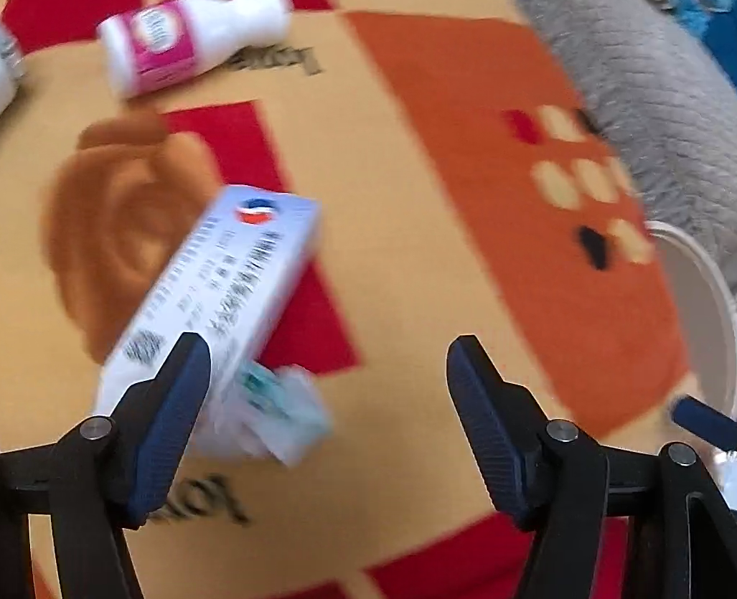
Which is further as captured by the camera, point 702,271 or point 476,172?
point 702,271

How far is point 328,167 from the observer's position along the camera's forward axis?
22.5 cm

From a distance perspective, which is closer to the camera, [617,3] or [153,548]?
[153,548]

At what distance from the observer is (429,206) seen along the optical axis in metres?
0.233

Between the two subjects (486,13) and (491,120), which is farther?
(486,13)

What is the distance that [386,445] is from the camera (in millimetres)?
190

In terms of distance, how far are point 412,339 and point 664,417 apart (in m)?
0.184

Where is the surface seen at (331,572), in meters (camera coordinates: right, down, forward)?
(-0.013, 0.120, 0.166)

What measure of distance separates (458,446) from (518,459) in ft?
0.417

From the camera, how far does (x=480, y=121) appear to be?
0.265 metres

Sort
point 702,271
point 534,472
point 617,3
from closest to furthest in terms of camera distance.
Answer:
point 534,472 → point 702,271 → point 617,3

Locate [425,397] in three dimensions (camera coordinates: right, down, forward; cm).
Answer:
(2.6, 4.6, 20.1)

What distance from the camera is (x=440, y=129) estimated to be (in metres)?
0.254

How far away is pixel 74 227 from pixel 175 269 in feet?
0.241

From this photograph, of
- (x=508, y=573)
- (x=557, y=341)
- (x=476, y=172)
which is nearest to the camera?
(x=508, y=573)

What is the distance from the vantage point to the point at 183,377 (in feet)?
0.319

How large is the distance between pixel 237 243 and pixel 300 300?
42mm

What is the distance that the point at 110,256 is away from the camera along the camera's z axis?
0.181 m

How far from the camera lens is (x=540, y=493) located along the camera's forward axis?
0.072m

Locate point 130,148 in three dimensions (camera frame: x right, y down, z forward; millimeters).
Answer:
(-126, -78, 199)

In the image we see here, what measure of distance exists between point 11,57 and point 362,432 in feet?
0.878

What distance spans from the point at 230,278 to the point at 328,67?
164 mm

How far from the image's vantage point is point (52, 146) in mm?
186
